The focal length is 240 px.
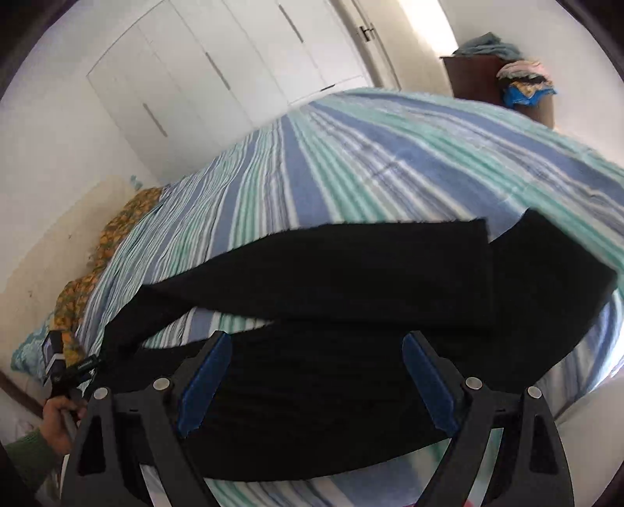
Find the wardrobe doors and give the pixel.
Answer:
[222, 68]

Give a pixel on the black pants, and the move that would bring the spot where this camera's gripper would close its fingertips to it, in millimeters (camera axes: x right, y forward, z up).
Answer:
(351,273), offset (36, 115, 31)

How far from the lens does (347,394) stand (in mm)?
156

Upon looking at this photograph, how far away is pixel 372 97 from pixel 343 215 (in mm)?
766

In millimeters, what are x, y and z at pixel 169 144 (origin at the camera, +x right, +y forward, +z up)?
(-1450, 1837, 1234)

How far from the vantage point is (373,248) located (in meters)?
0.252

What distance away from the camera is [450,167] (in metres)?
0.286

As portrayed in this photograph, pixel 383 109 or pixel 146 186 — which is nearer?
pixel 383 109

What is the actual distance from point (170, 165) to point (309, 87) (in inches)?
61.91

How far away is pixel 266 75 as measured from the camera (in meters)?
1.593

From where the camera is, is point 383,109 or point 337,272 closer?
point 337,272

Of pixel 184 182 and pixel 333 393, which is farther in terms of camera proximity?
pixel 184 182

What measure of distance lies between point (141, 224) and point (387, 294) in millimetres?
1292

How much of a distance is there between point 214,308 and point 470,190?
0.383 metres

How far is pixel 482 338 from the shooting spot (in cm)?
13.4

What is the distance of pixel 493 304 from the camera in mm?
145

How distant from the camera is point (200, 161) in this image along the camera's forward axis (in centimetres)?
204.2

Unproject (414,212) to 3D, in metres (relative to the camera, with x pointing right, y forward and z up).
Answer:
(0.120, 0.265, 0.067)

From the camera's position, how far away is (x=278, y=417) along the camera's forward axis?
161 mm
